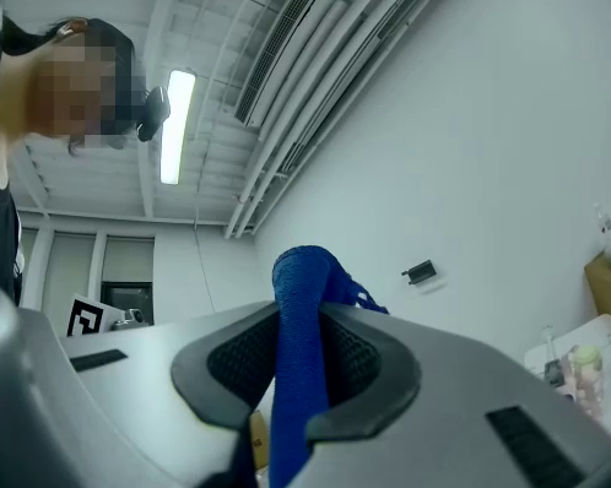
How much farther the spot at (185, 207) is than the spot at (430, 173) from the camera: 151.6 cm.
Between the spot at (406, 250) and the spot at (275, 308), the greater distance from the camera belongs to the spot at (406, 250).
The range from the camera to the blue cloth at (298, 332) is 8.8 cm.
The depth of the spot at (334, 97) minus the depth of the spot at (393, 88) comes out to 32.5 cm.
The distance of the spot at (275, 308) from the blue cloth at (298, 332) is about 1.8 cm.
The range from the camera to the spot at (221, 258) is 281.1 cm.
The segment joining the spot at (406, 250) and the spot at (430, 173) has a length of 52.1 cm.
